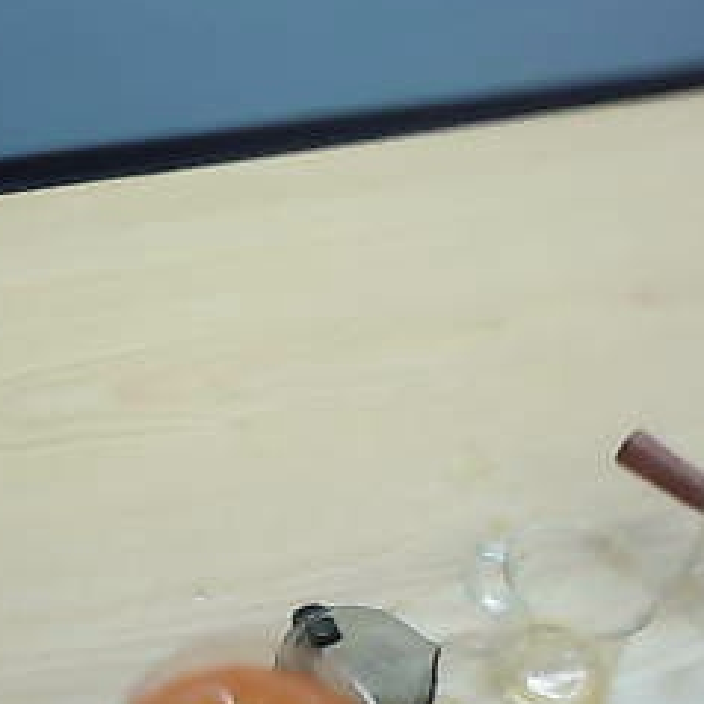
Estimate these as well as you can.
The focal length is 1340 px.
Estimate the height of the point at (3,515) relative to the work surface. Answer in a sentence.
Measured up from the work surface, the point at (3,515) is at 0 mm.
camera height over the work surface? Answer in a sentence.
The camera is 465 mm above the work surface.
